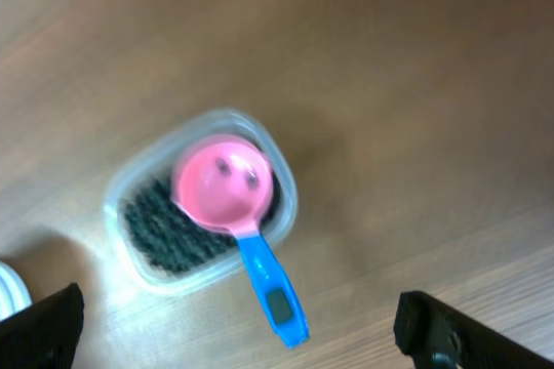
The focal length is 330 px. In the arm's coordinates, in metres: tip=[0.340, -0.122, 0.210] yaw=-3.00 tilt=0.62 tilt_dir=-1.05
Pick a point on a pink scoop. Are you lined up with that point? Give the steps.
Pink scoop: pixel (222, 185)
Going straight down, the gripper lands at: (308, 255)
Error right in the image ≈ -0.057 m
Error up in the image ≈ 0.057 m
Image right, in the arm's axes = (cos(yaw), sin(yaw)) = (cos(-3.00), sin(-3.00)) = (-0.990, -0.141)
Image up, in the arm's axes = (-sin(yaw), cos(yaw)) = (0.141, -0.990)
Move = error right × image right + error up × image up = -0.057 × (-0.990, -0.141) + 0.057 × (0.141, -0.990) = (0.064, -0.048) m
Target = tip + move = (0.340, -0.122) + (0.064, -0.048) = (0.404, -0.170) m
Distance to move = √(0.064² + (-0.048)²) = 0.080 m
Lined up (within 0.02 m)? 0.080 ≥ 0.02, so no
